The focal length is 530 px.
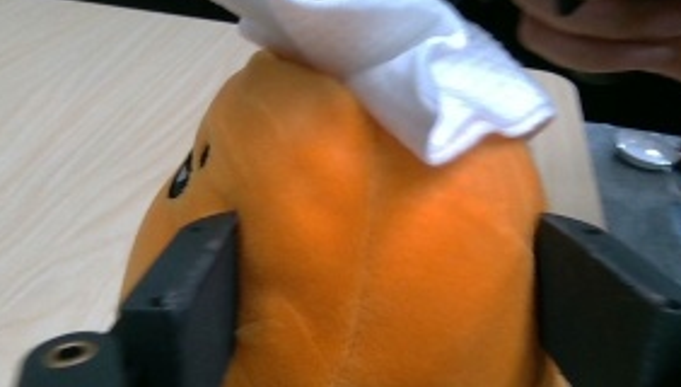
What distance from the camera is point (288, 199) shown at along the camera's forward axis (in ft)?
0.285

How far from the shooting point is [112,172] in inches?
11.45

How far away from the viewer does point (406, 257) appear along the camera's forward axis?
0.268 feet

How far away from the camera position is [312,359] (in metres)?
0.079

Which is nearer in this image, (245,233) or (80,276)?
(245,233)

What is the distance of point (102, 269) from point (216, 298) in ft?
0.596

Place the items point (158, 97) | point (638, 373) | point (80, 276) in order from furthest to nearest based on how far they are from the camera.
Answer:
point (158, 97)
point (80, 276)
point (638, 373)

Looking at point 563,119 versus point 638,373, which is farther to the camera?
point 563,119

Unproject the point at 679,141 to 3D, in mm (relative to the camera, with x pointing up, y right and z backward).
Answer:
(156, 1025, -1581)

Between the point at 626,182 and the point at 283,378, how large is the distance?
161.6cm

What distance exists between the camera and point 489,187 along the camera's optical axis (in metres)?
0.089

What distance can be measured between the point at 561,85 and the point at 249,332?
39.3cm

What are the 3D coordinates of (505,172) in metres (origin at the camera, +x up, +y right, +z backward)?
(0.004, 0.029, -0.092)

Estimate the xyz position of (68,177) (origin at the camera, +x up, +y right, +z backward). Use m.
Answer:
(0.008, -0.148, -0.285)

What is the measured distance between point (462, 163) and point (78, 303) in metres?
0.193

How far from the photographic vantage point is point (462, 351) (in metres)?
0.079

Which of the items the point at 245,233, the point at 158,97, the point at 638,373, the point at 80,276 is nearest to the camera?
the point at 638,373

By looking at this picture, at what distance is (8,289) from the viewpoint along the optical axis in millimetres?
223

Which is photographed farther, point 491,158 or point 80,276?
point 80,276

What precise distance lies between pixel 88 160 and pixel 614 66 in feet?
0.873

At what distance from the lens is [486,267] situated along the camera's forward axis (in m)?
0.083

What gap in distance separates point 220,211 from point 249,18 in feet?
0.124

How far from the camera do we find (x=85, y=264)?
0.776ft
